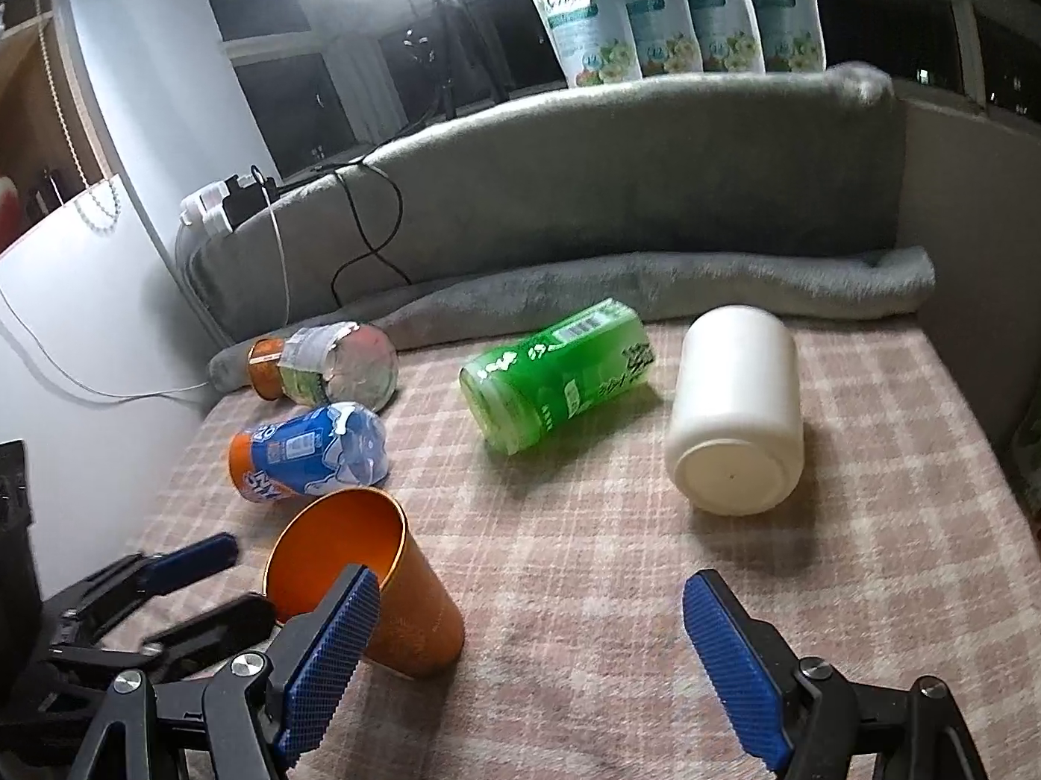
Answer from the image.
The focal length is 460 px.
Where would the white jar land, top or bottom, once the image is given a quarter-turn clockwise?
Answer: bottom
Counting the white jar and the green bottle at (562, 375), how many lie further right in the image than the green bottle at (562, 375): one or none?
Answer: one
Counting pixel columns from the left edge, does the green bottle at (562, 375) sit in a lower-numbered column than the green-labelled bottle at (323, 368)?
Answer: no
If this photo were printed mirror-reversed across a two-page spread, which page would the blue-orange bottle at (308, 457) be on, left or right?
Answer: right
